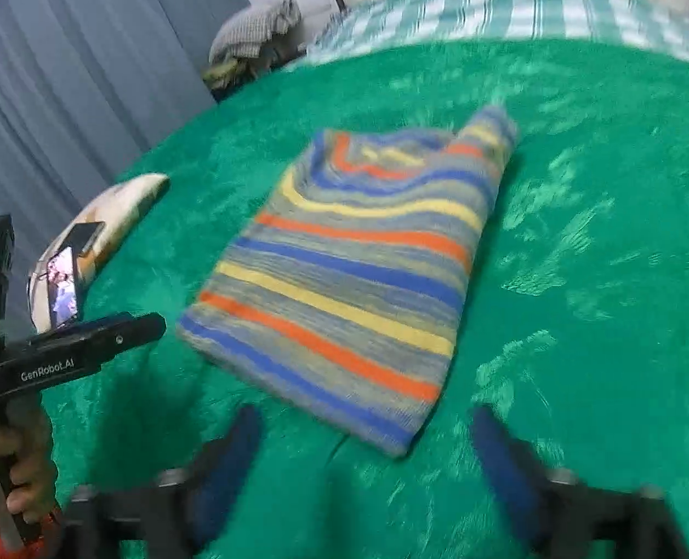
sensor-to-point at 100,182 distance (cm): 147
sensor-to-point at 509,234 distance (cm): 18
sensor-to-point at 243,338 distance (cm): 19
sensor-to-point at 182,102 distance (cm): 160
